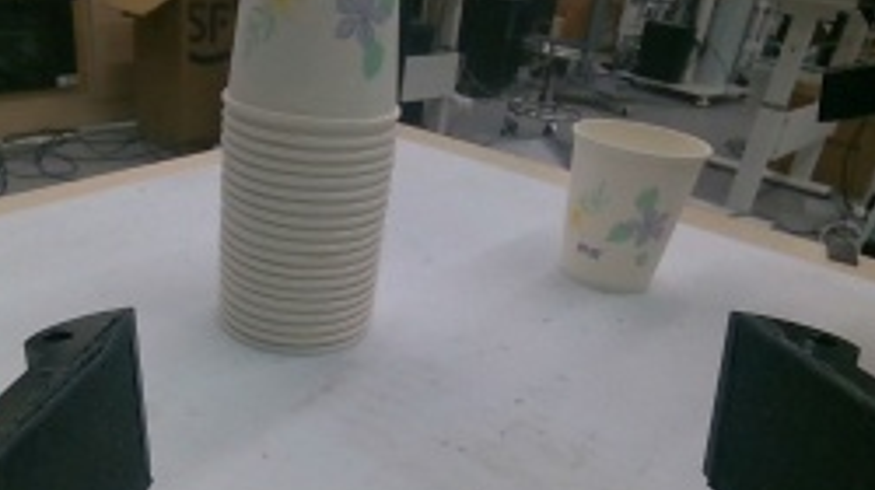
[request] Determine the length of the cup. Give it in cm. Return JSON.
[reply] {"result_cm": 9.8}
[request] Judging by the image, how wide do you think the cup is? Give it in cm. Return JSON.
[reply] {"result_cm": 5.7}
